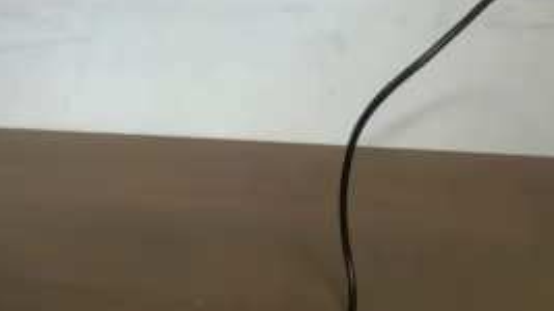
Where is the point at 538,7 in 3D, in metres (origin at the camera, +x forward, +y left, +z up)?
(0.561, -0.209, 0.118)

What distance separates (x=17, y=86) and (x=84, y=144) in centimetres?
9.7

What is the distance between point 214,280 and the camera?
1.423 feet

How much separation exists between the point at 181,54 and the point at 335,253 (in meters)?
0.267

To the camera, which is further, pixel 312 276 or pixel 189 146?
pixel 189 146

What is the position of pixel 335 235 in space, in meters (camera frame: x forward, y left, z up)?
(0.485, -0.041, -0.058)

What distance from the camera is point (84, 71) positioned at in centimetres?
65.8

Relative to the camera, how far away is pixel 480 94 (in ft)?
1.954

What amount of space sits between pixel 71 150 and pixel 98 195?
0.105m

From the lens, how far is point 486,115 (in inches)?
23.71

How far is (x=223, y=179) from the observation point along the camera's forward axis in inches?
22.60

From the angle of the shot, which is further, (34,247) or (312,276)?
(34,247)

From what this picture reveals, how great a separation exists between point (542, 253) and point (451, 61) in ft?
0.655

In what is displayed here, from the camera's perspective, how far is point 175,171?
59.4cm

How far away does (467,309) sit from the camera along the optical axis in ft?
1.316

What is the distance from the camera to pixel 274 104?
635 millimetres

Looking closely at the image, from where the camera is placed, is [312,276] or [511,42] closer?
[312,276]

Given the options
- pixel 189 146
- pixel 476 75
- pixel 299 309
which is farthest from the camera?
pixel 189 146

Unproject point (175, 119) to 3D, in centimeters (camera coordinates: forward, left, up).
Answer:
(66.0, 10.0, 3.4)

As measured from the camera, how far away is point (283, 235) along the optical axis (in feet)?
1.596

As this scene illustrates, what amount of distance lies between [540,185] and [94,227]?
0.357 metres

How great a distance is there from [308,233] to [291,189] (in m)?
0.072

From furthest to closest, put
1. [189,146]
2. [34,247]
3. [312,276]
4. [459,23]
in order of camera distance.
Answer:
[189,146], [459,23], [34,247], [312,276]
